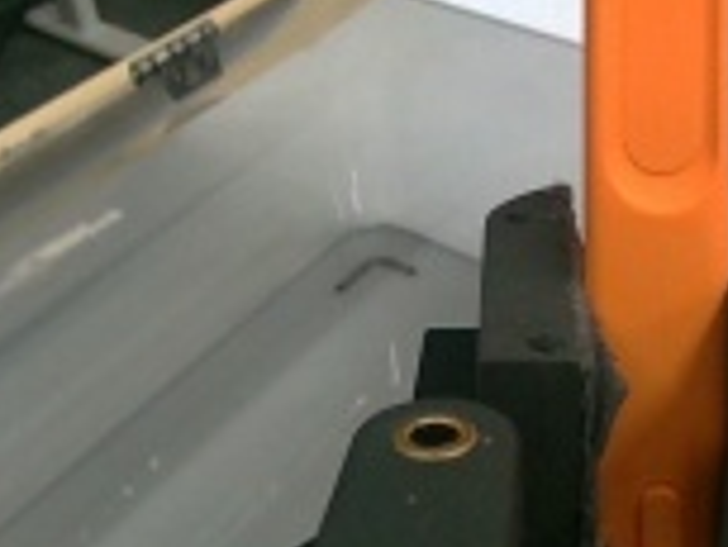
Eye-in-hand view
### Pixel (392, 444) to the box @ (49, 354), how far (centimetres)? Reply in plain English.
Pixel (392, 444) and the box @ (49, 354) sit about 30.3 centimetres from each other.

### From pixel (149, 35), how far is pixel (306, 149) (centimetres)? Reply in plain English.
The actual distance between pixel (149, 35) and pixel (306, 149) is close to 160.7 centimetres.

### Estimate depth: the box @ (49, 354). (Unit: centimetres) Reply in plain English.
Relative to the camera, the box @ (49, 354) sits at a depth of 35.9 centimetres.

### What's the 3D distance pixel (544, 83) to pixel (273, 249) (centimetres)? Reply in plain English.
Going straight from pixel (544, 83) to pixel (273, 249) covers 11.9 centimetres.

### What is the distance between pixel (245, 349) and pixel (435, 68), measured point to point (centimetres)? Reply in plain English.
distance from pixel (245, 349) to pixel (435, 68) is roughly 11.1 centimetres

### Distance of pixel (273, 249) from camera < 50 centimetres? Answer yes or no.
yes

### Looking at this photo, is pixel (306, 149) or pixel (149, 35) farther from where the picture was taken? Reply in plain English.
Comparing pixel (149, 35) and pixel (306, 149), the more distant object is pixel (149, 35).

